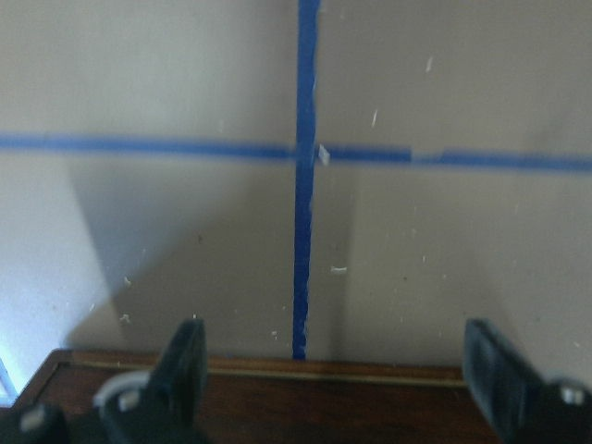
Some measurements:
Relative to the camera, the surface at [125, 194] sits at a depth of twenty-five centimetres.
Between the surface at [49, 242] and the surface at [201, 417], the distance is fifteen centimetres.
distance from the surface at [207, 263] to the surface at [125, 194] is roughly six centimetres
